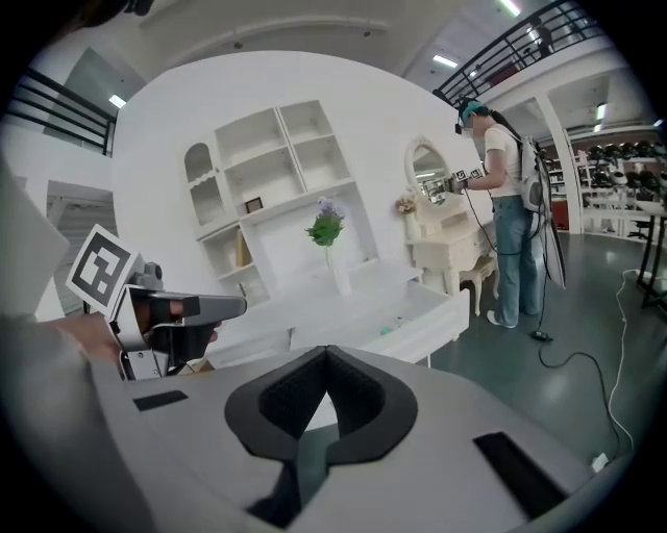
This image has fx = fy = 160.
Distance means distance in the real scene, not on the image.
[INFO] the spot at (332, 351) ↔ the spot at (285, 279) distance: 106.0 centimeters
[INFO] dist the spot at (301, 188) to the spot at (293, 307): 65.1 centimeters
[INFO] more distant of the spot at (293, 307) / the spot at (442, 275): The spot at (442, 275)
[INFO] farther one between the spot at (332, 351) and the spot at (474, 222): The spot at (474, 222)
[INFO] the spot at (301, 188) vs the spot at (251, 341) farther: The spot at (301, 188)
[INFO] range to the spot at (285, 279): 110.2 centimeters
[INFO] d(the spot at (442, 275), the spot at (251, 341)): 161.2 centimeters
